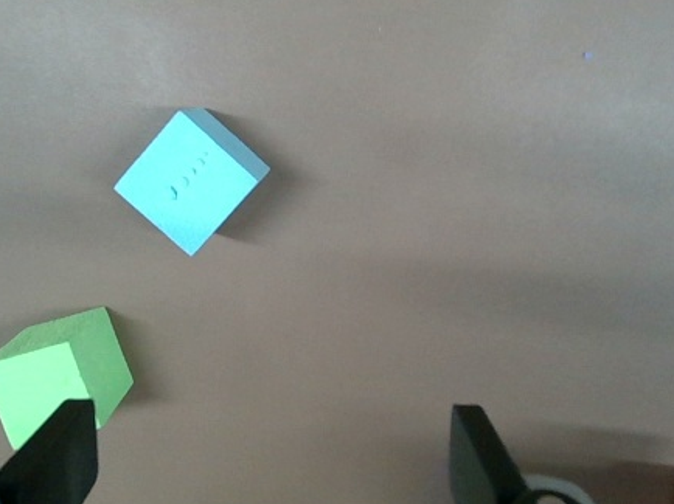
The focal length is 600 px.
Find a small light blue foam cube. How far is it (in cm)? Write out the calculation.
Pixel: (194, 174)
Opposite edges: (152, 143), (232, 212)
Span in pixels = √((232 - 152)² + (212 - 143)²) = 106 px
Actual span ≈ 5.9 cm
Distance from the camera = focal length · actual span / span in pixels = 600 · 5.9 / 106 = 33.4 cm
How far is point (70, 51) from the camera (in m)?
0.39
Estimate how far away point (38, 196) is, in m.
0.41
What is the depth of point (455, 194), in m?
0.40
